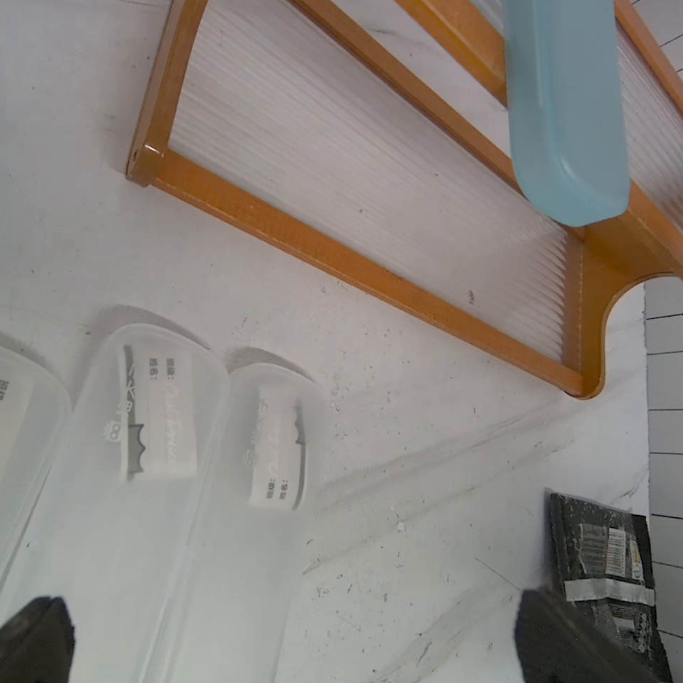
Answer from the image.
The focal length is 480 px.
Question: Is the pointing axis of your fingers within 4.6 centimeters of the white label located at (278, 451)? (yes/no)
Answer: no

Question: How much further along its pointing direction must the tool tip go to reach the level of the white label located at (278, 451) (centimeters)?
Answer: 17.3

